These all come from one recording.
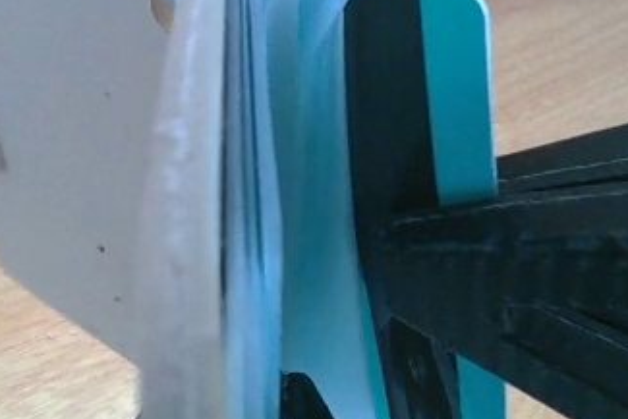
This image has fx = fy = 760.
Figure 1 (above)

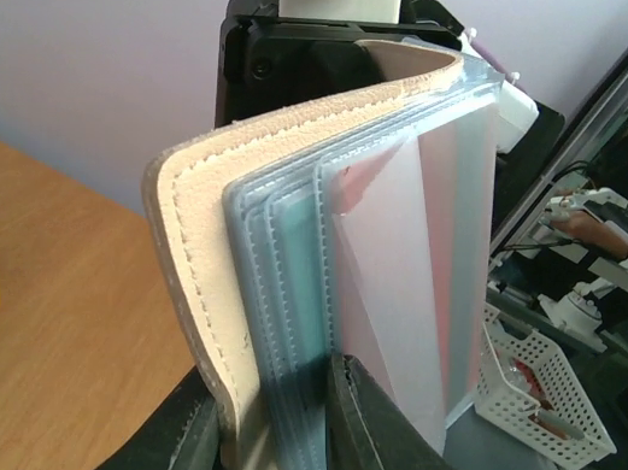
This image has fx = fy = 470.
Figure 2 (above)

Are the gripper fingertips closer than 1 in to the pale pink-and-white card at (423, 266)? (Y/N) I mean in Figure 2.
N
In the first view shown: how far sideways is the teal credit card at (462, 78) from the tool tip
1.0 in to the right
